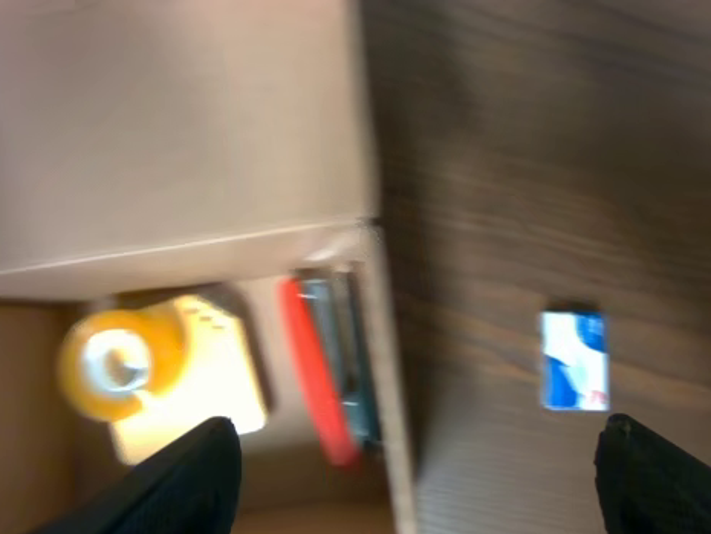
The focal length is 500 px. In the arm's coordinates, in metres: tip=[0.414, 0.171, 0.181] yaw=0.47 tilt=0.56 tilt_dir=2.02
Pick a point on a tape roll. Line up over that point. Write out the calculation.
Tape roll: at (123, 357)
Spot straight below the gripper: (409, 380)
Offset right in the picture ≈ -0.148 m
Offset up in the picture ≈ 0.013 m
Picture right, in the arm's axes = (cos(yaw), sin(yaw)) = (cos(0.47), sin(0.47)) = (0.892, 0.453)
Picture up, in the arm's axes = (-sin(yaw), cos(yaw)) = (-0.453, 0.892)
Move = offset right × picture right + offset up × picture up = -0.148 × (0.892, 0.453) + 0.013 × (-0.453, 0.892) = (-0.138, -0.055) m
Target = tip + move = (0.414, 0.171) + (-0.138, -0.055) = (0.276, 0.116) m
Distance to move = √((-0.138)² + (-0.055)²) = 0.149 m
Lined up already (within 0.02 m)? 0.149 ≥ 0.02, so no
